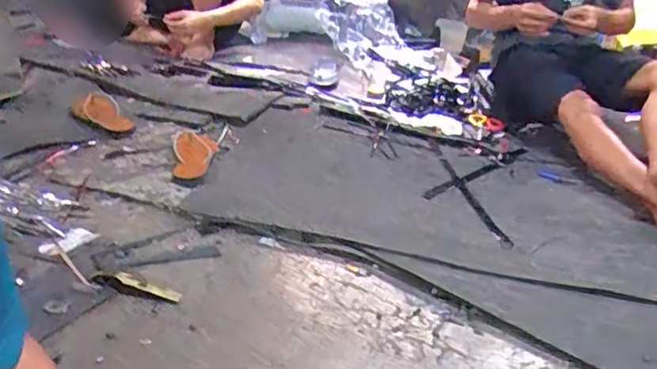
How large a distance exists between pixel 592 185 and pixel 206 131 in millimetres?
971

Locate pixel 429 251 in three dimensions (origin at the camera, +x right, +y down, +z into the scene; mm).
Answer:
(187, 124, 1083)

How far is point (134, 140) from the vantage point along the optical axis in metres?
1.378

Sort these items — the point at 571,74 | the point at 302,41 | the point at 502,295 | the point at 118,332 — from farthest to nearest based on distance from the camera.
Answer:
the point at 302,41 > the point at 571,74 > the point at 502,295 > the point at 118,332

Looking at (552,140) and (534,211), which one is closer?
(534,211)

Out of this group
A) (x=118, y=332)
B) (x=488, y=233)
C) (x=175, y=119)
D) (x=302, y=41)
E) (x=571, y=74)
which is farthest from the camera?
(x=302, y=41)

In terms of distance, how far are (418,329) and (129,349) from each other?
438 millimetres

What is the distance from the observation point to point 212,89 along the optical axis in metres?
1.650

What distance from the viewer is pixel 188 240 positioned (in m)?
1.080

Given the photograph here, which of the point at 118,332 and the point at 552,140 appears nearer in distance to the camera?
the point at 118,332

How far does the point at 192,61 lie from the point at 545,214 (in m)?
1.174

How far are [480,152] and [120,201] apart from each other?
3.073 ft

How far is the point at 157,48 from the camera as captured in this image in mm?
1916

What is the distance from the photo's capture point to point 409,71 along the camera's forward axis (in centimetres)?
192.0

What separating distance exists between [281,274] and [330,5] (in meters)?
1.266

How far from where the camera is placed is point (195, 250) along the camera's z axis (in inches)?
41.59

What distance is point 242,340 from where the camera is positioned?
2.854ft

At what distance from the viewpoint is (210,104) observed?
161.7 centimetres

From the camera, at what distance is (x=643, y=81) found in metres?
1.639

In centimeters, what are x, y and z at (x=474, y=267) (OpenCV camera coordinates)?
(26.8, 15.2, 107.4)

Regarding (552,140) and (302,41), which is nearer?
(552,140)

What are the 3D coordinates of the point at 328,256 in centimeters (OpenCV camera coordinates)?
(0.1, 13.1, 106.8)

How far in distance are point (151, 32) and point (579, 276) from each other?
4.843ft
